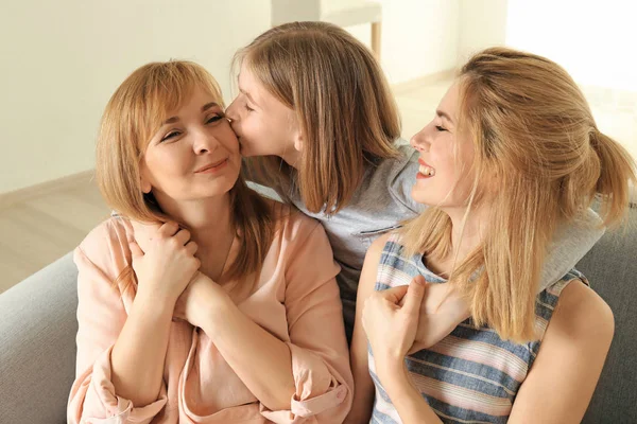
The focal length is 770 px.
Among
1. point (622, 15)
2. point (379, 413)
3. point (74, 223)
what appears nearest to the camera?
point (379, 413)

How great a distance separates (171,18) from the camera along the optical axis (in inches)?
158

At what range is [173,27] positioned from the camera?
159 inches

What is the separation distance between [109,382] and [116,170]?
374mm

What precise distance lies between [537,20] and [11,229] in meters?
3.74

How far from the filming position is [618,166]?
46.9 inches

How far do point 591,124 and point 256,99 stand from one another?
605 mm

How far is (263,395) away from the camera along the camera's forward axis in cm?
134

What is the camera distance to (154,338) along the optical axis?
133 centimetres

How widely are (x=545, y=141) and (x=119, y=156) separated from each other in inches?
28.9

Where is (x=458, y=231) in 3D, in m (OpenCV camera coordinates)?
(0.24, 0.03, 1.30)

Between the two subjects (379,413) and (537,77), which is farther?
(379,413)

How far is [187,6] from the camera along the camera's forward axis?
160 inches

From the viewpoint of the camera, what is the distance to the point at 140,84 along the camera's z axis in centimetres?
137

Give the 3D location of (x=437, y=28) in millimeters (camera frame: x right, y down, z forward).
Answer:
(860, -1326, 5551)

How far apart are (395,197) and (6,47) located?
2568mm

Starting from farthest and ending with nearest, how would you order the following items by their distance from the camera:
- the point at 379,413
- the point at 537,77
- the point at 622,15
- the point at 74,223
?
1. the point at 622,15
2. the point at 74,223
3. the point at 379,413
4. the point at 537,77

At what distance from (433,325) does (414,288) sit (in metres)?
0.07

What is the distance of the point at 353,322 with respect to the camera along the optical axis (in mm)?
1595

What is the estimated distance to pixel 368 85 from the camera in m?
1.47

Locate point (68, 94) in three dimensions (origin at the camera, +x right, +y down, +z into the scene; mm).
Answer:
(-1208, -567, 3725)
